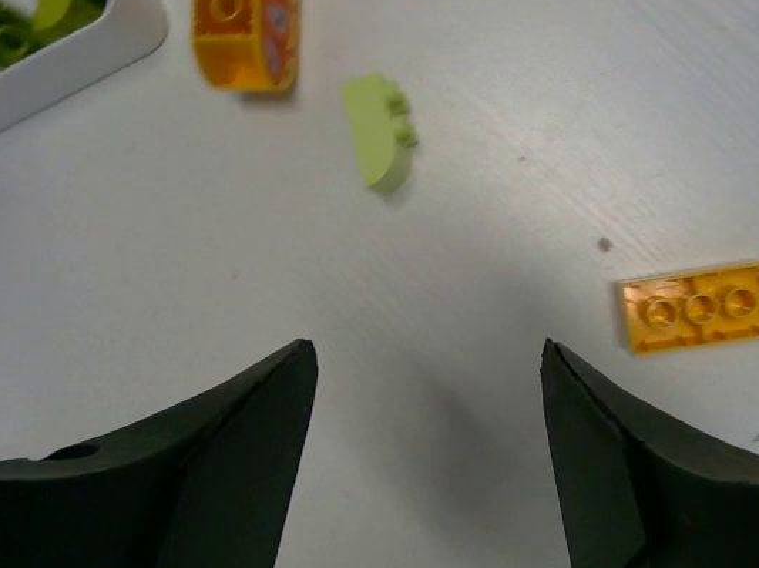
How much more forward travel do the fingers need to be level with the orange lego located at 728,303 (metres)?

Only counting the approach direction, the orange lego located at 728,303 is forward of the fingertip plane by 0.062 metres.

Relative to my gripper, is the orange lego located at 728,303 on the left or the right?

To grasp the orange lego located at 728,303, the jaws have to slide right.

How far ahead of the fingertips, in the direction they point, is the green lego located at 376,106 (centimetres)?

Projected onto the approach axis, the distance from the fingertips to the green lego located at 376,106 comes to 13.3 centimetres.

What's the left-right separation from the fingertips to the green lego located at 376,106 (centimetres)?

The lateral offset of the green lego located at 376,106 from the gripper fingertips is 2.7 centimetres to the left.

